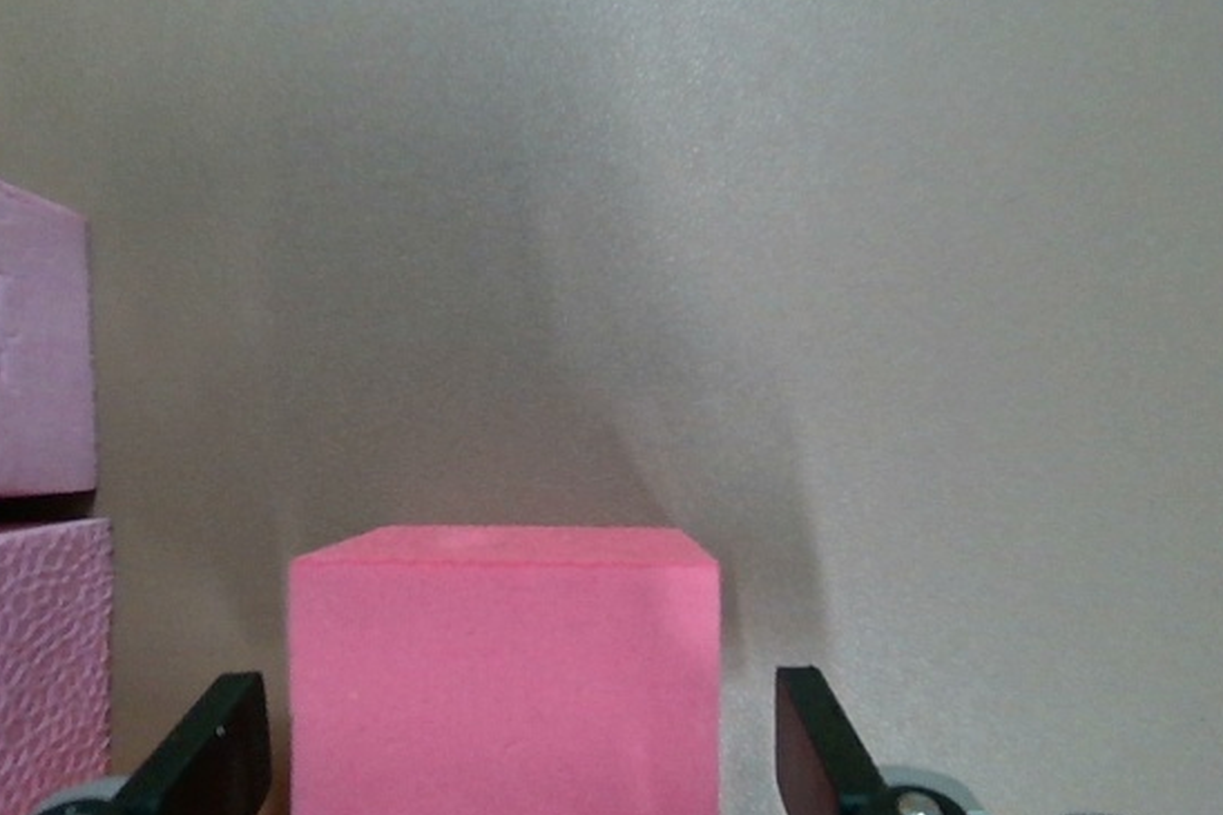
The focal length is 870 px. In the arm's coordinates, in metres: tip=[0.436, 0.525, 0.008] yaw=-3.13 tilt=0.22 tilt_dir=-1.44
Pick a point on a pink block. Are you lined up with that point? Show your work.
Pink block: pixel (509, 686)
Going straight down, the gripper lands at: (524, 682)
Error right in the image ≈ 0.002 m
Error up in the image ≈ 0.011 m
Image right, in the arm's axes = (cos(yaw), sin(yaw)) = (cos(-3.13), sin(-3.13)) = (-1.000, -0.012)
Image up, in the arm's axes = (-sin(yaw), cos(yaw)) = (0.012, -1.000)
Move = error right · image right + error up · image up = 0.002 · (-1.000, -0.012) + 0.011 · (0.012, -1.000) = (-0.002, -0.011) m
Goal = tip + move = (0.436, 0.525) + (-0.002, -0.011) = (0.434, 0.514) m
Distance to move = √((-0.002)² + (-0.011)²) = 0.011 m
Lined up (within 0.02 m)? 0.011 < 0.02, so yes
